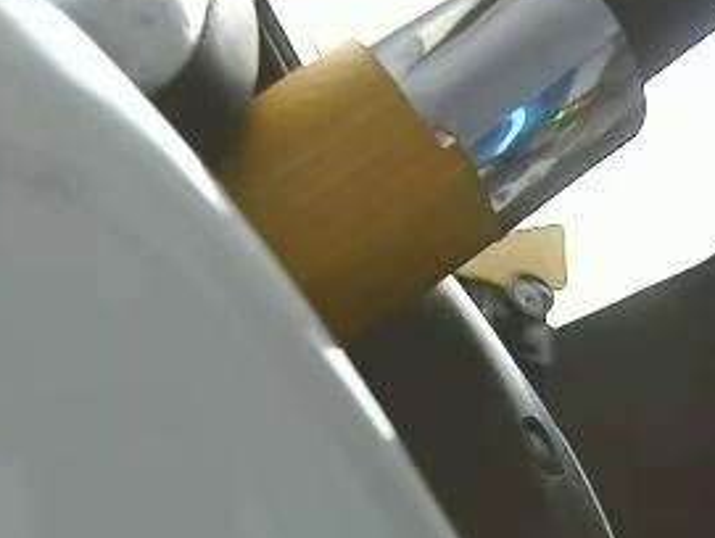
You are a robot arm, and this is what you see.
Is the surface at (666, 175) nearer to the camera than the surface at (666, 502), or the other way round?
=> The surface at (666, 175) sits closer.
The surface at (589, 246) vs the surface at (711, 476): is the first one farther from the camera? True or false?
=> false
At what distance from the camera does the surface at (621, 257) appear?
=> 0.618 m, roughly.
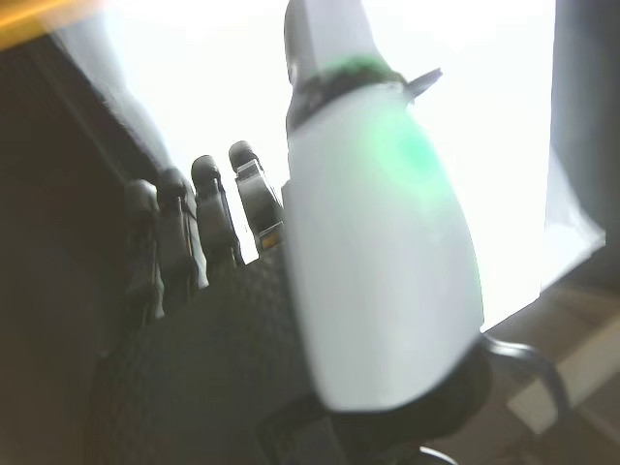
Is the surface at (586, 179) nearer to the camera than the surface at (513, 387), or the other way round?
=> The surface at (586, 179) sits closer.
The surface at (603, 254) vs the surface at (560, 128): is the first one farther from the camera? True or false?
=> true
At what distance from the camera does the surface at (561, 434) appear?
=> 1.479 m, roughly.
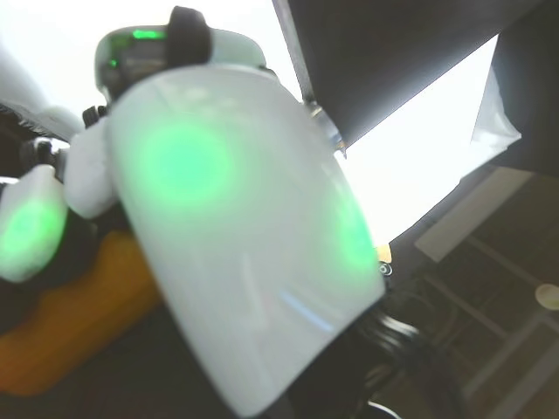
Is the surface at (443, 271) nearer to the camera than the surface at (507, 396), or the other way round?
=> The surface at (507, 396) sits closer.
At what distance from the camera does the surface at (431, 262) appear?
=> 1.873 m, roughly.
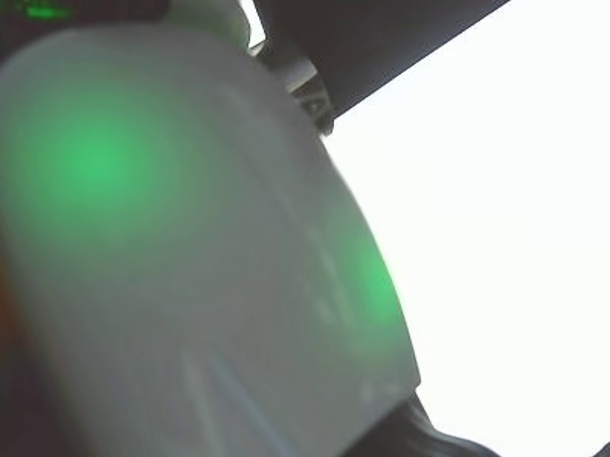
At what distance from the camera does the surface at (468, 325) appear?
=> 0.453 m, roughly.
